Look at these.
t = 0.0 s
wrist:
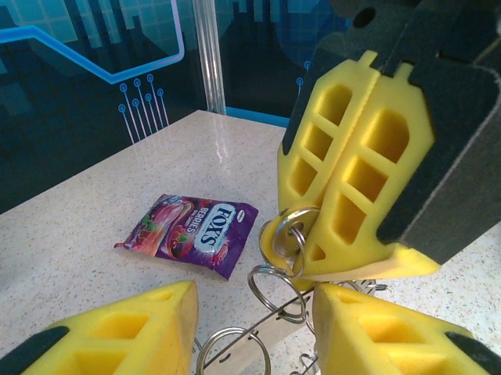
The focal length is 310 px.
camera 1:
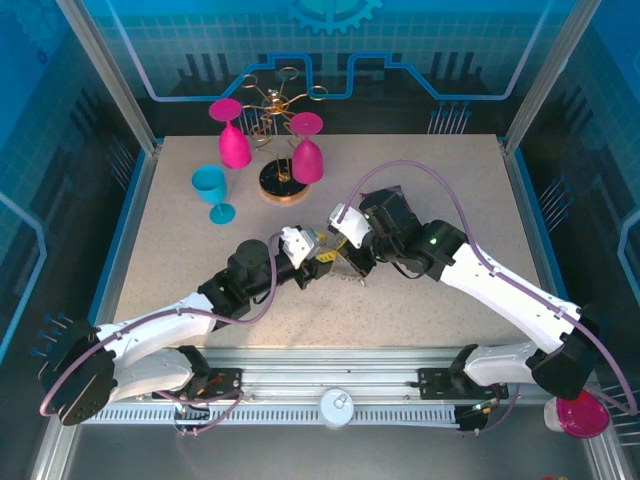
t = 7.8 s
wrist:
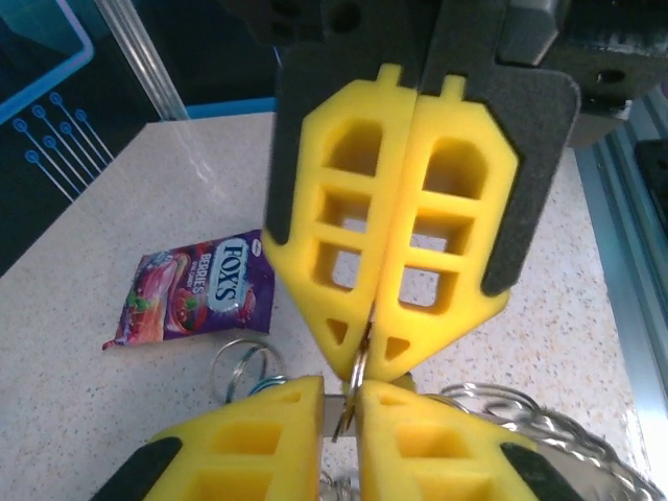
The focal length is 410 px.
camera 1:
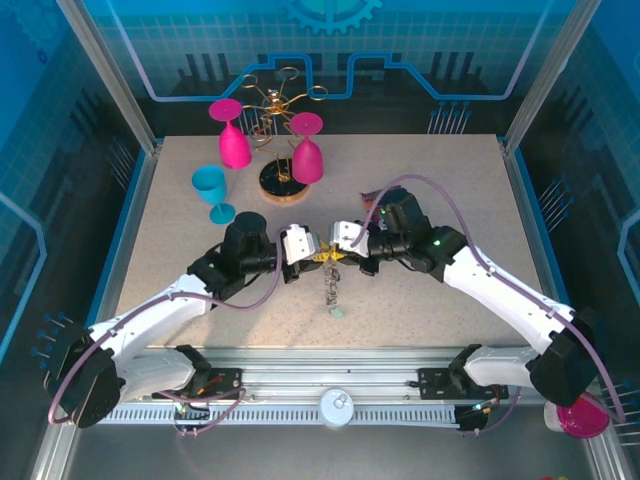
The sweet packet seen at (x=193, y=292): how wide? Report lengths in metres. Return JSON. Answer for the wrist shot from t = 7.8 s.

{"result_m": 0.150}

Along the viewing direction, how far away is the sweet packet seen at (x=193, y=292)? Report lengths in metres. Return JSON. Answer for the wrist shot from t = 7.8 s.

{"result_m": 0.394}

